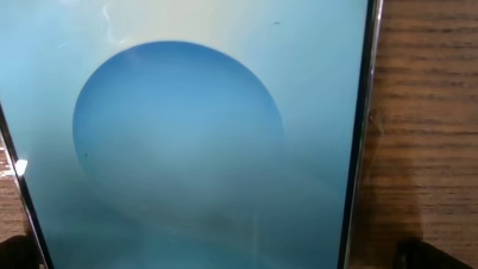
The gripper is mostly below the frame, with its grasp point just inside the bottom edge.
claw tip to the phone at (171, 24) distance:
5.9 cm
